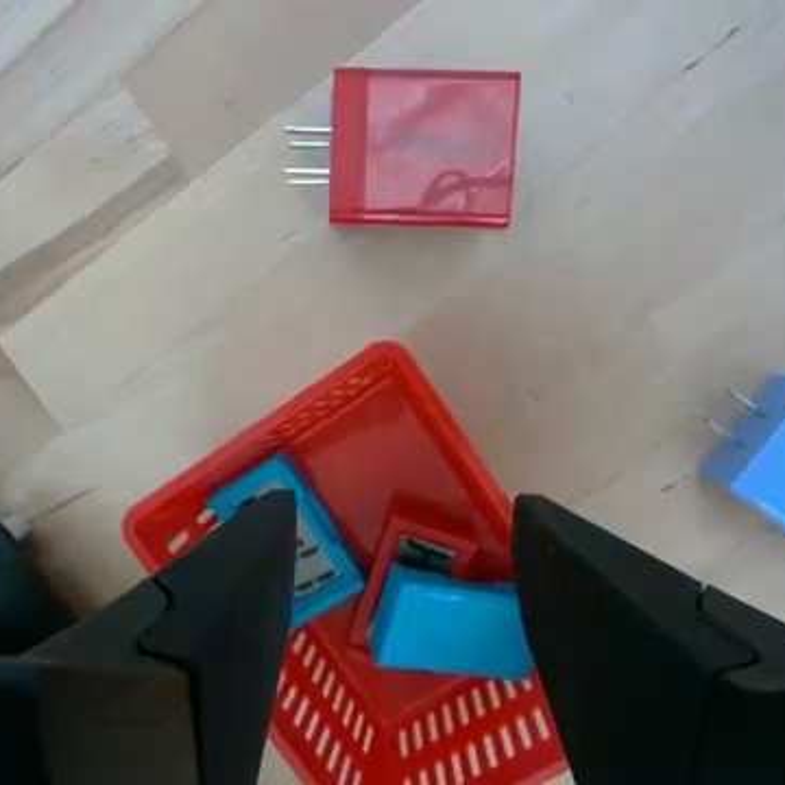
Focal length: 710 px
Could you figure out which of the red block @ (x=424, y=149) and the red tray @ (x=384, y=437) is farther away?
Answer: The red tray.
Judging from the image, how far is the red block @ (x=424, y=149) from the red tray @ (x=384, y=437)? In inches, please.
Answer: 4.4 inches.
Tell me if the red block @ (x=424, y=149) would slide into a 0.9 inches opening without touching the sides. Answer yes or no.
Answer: No.
